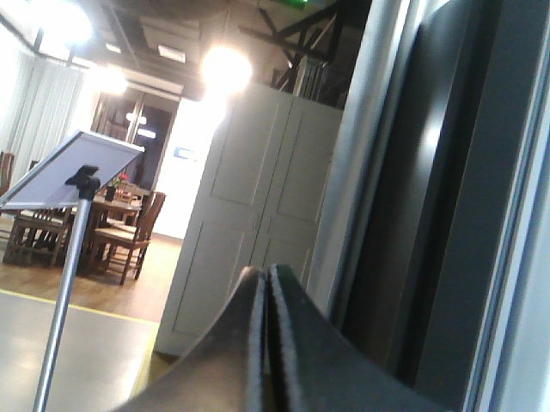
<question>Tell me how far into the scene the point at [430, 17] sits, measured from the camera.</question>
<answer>Relative to the camera, the point at [430, 17] sits at a depth of 112.5 cm.</answer>
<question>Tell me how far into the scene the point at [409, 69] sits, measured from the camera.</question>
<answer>Relative to the camera, the point at [409, 69] sits at a depth of 115.6 cm.</answer>
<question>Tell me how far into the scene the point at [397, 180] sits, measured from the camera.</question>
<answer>Relative to the camera, the point at [397, 180] sits at a depth of 104.0 cm.</answer>
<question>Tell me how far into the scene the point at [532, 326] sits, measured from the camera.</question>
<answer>Relative to the camera, the point at [532, 326] sits at a depth of 58.8 cm.</answer>
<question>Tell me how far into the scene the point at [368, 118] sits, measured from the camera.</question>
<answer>Relative to the camera, the point at [368, 118] sits at a depth of 117.6 cm.</answer>
